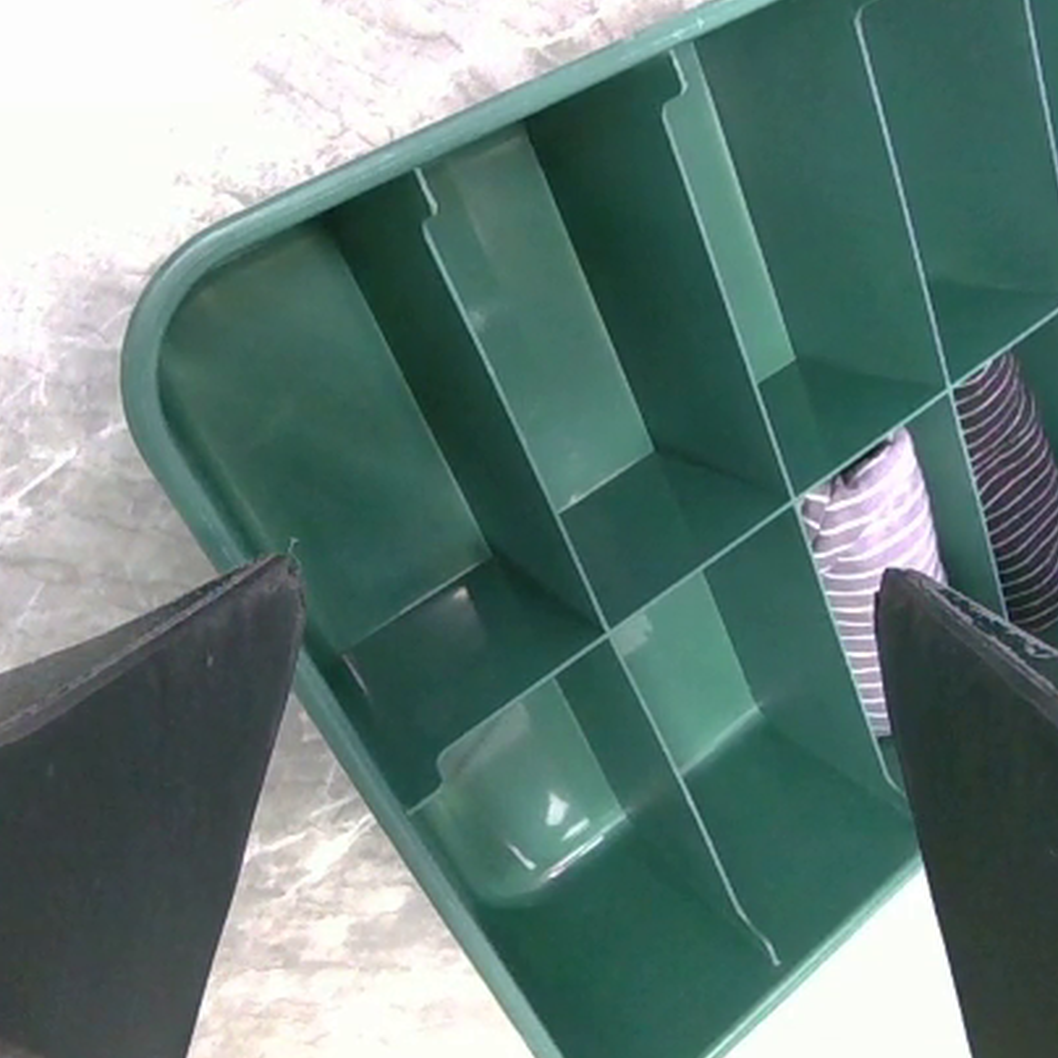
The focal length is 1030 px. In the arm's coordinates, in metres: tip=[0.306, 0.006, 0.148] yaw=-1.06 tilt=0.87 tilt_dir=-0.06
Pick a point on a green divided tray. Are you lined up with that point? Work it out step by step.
Green divided tray: at (530, 367)
Where the gripper would land if lowered vertically: (318, 447)
Gap right in the image ~ 0.060 m
Gap up in the image ~ 0.019 m
Image right, in the arm's axes = (cos(yaw), sin(yaw)) = (cos(-1.06), sin(-1.06)) = (0.489, -0.872)
Image up, in the arm's axes = (-sin(yaw), cos(yaw)) = (0.872, 0.489)
Move = gap right * image right + gap up * image up = 0.060 * (0.489, -0.872) + 0.019 * (0.872, 0.489) = (0.046, -0.043) m
New position = tip + move = (0.306, 0.006) + (0.046, -0.043) = (0.352, -0.037) m
Length of the move = sqrt(0.046**2 + (-0.043)**2) = 0.063 m
Lined up (within 0.02 m)? 0.063 >= 0.02, so no
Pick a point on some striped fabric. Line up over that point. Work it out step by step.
Striped fabric: at (1040, 556)
Where the gripper would land if lowered vertically: (318, 447)
Gap right in the image ~ 0.208 m
Gap up in the image ~ -0.041 m
Image right, in the arm's axes = (cos(yaw), sin(yaw)) = (cos(-1.06), sin(-1.06)) = (0.489, -0.872)
Image up, in the arm's axes = (-sin(yaw), cos(yaw)) = (0.872, 0.489)
Move = gap right * image right + gap up * image up = 0.208 * (0.489, -0.872) + (-0.041) * (0.872, 0.489) = (0.066, -0.201) m
New position = tip + move = (0.306, 0.006) + (0.066, -0.201) = (0.372, -0.195) m
Length of the move = sqrt(0.066**2 + (-0.201)**2) = 0.212 m
Lined up already (within 0.02 m)? 0.212 >= 0.02, so no
